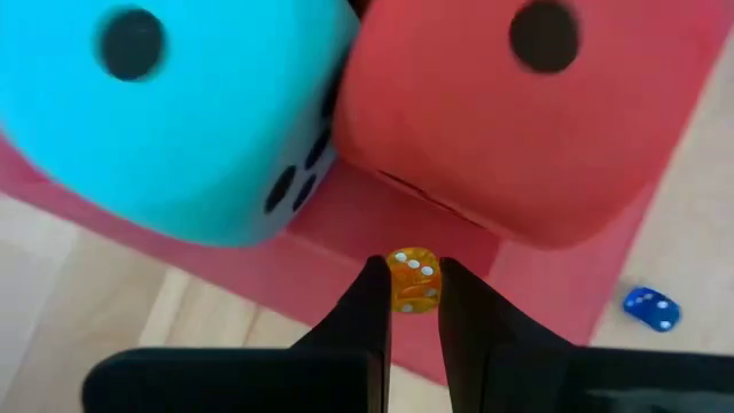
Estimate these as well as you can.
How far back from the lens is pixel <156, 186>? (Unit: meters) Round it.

0.08 meters

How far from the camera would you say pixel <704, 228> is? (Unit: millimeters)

162 millimeters

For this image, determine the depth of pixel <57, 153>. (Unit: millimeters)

85 millimeters

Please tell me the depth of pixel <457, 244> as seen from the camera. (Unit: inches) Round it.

6 inches

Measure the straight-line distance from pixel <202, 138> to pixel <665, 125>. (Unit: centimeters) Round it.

10 centimeters

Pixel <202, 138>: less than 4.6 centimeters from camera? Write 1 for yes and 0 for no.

0

